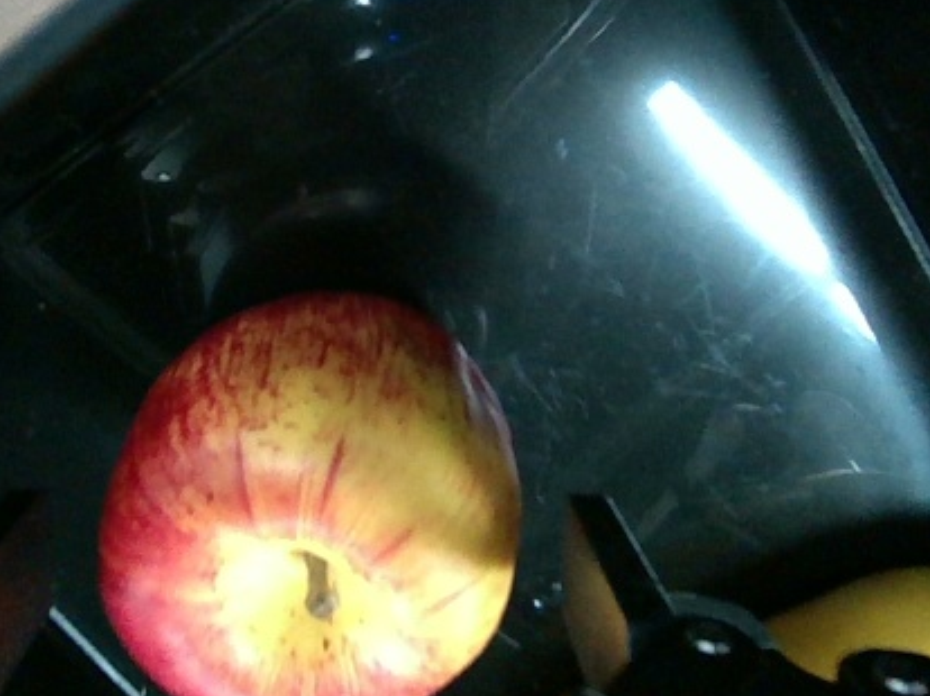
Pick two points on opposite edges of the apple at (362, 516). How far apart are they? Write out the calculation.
Real size: about 7.1 cm
Endpoints: (102, 516), (520, 516)
Size in pixels = 520 - 102 = 418 px
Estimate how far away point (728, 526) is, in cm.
20.7
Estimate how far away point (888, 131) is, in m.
0.163
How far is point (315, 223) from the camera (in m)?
0.188
